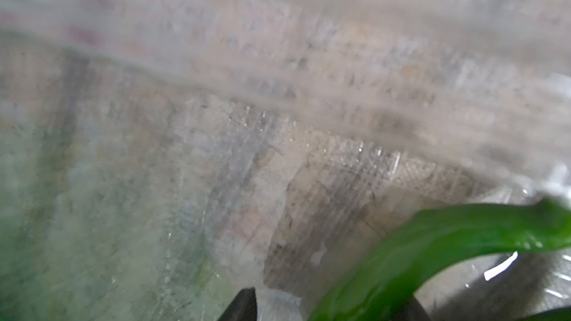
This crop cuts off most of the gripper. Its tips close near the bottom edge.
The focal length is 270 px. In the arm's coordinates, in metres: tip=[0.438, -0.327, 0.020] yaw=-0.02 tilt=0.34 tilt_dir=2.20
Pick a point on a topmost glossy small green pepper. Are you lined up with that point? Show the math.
Topmost glossy small green pepper: at (352, 313)
Where the gripper would land: (325, 305)
Offset right in the picture ~ 0.011 m
Offset up in the picture ~ 0.010 m, after correcting for the viewing angle (in raw pixels, the point is below the landing spot)
Picture right, in the arm's axes = (cos(yaw), sin(yaw)) = (cos(-0.02), sin(-0.02)) = (1.000, -0.020)
Picture up, in the arm's axes = (-sin(yaw), cos(yaw)) = (0.020, 1.000)
Move = offset right * picture right + offset up * picture up = 0.011 * (1.000, -0.020) + 0.010 * (0.020, 1.000) = (0.011, 0.010) m
Target = tip + move = (0.438, -0.327) + (0.011, 0.010) = (0.449, -0.317) m
Distance to move = sqrt(0.011**2 + 0.010**2) = 0.015 m
Lined up (within 0.02 m)? 0.015 < 0.02, so yes
